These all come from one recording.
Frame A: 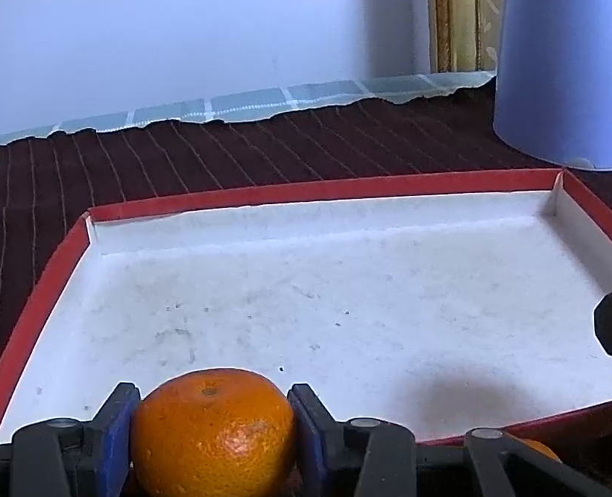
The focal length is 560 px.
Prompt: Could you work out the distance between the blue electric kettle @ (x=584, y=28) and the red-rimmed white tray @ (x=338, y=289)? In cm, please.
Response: 30.3 centimetres

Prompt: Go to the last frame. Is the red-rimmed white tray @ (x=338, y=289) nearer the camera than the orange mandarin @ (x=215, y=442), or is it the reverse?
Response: the orange mandarin

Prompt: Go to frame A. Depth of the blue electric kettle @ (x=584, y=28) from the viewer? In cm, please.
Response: 38.8 centimetres

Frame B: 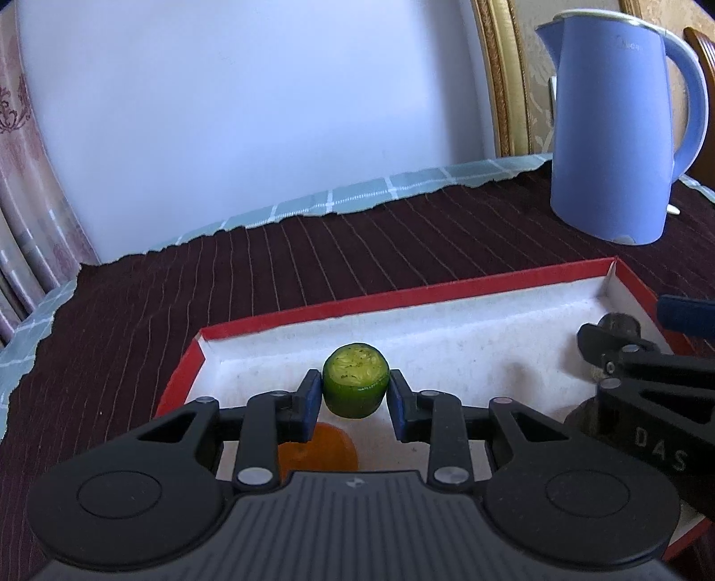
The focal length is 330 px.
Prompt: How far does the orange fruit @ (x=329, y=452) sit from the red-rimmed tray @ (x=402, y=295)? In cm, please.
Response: 10.9 centimetres

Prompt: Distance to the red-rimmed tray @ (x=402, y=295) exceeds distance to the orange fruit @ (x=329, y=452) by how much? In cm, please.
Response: 6.9 centimetres

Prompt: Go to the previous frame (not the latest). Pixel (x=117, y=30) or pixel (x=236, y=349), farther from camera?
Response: pixel (x=117, y=30)

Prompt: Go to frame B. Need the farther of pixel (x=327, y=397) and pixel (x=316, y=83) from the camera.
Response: pixel (x=316, y=83)

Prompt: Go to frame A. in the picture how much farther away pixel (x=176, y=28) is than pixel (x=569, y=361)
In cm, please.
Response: 56.3 centimetres

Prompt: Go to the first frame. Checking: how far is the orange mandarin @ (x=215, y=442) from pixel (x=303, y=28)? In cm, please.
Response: 81.3 centimetres

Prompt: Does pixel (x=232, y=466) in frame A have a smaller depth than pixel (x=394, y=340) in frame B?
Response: yes

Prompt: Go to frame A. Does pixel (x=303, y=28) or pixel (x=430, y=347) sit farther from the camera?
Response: pixel (x=303, y=28)

